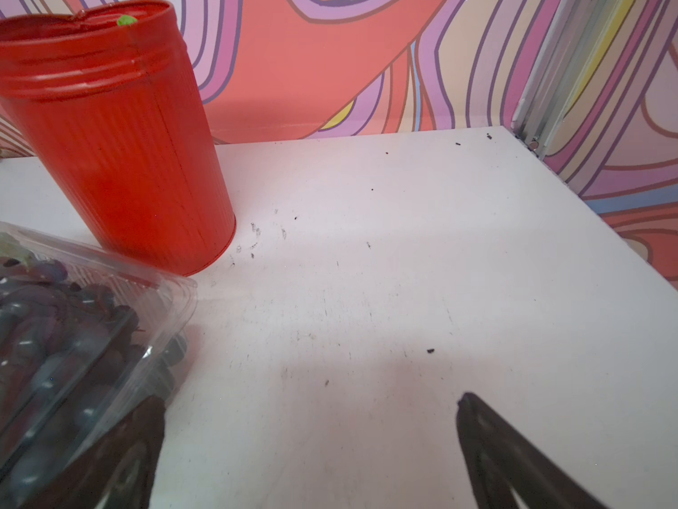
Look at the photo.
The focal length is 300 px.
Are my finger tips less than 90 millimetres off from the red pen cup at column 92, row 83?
no

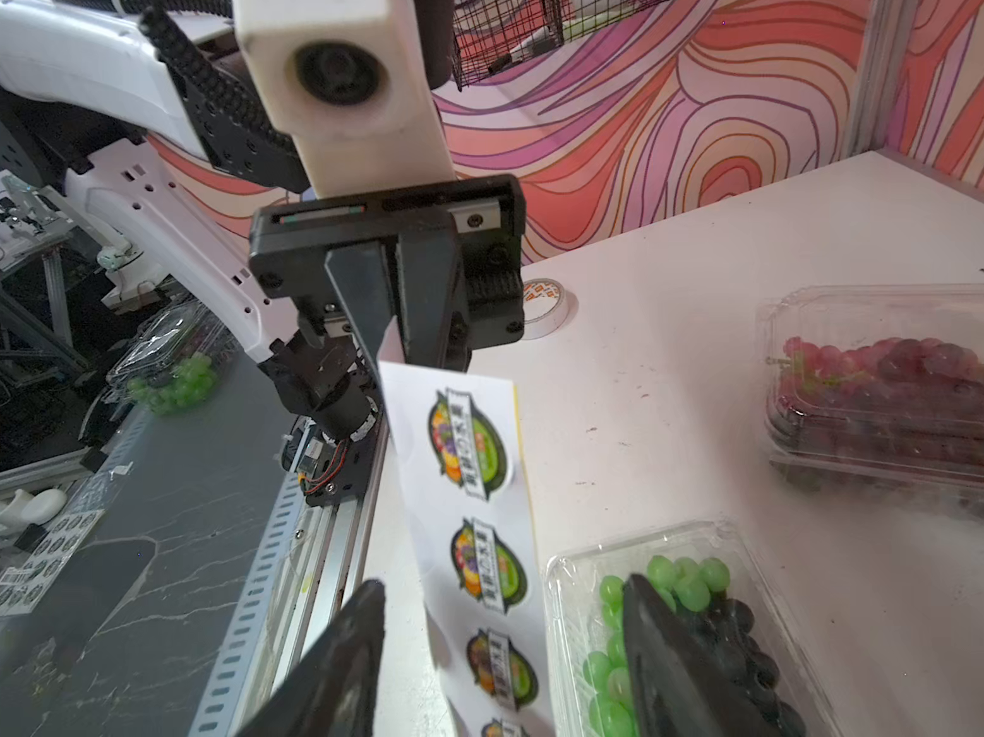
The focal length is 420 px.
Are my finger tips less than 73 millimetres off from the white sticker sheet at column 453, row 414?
yes

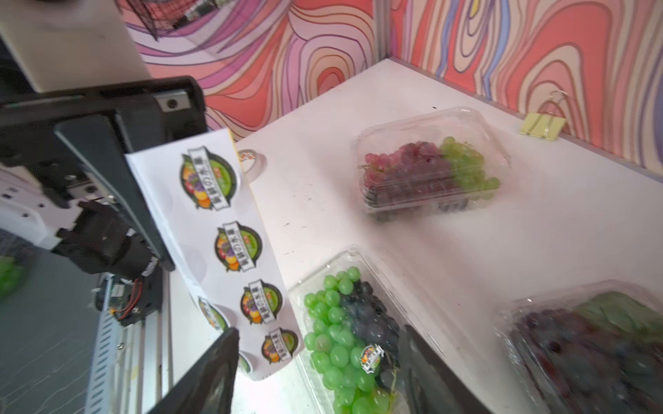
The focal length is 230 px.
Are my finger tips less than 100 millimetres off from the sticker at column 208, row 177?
yes

